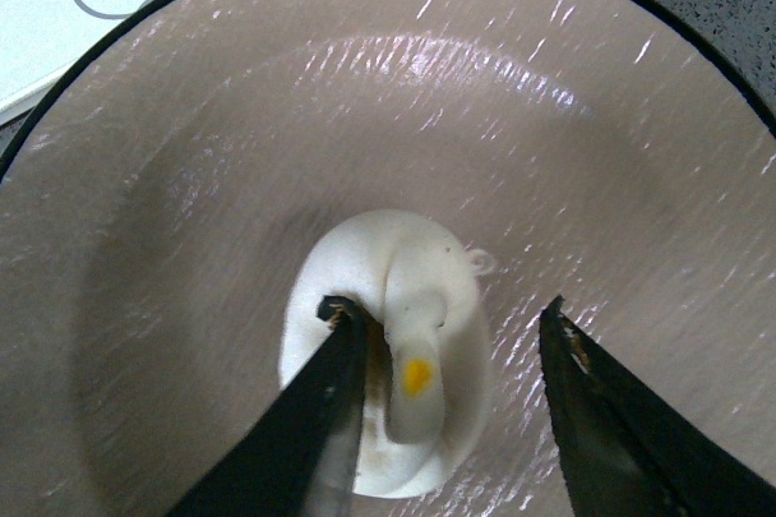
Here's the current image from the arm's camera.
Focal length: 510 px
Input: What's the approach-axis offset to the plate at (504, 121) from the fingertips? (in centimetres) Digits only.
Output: 5.9
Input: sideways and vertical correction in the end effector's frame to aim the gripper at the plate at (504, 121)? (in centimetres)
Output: right 2.0 and up 2.2
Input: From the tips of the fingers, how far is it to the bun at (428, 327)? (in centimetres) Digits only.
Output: 1.0
